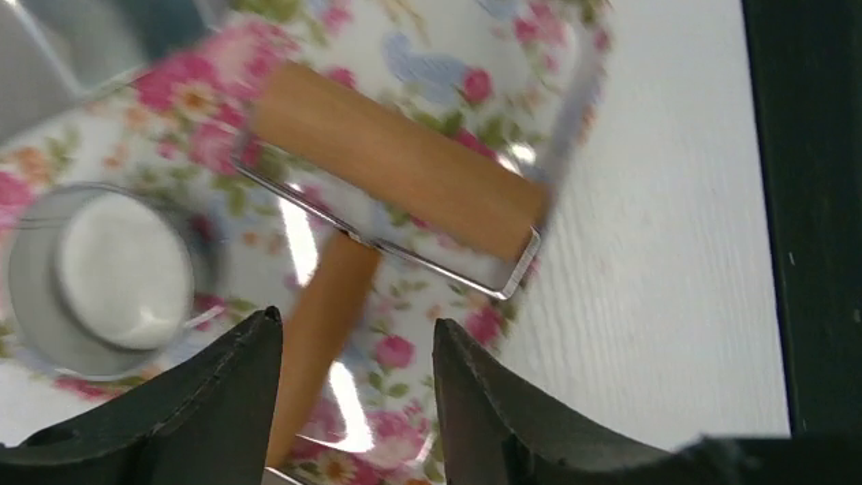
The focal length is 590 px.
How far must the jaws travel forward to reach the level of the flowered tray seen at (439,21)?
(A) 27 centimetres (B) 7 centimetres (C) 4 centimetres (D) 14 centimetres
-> D
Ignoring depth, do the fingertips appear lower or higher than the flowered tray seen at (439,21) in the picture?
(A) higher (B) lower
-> B
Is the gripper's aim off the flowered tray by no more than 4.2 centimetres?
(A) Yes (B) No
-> A
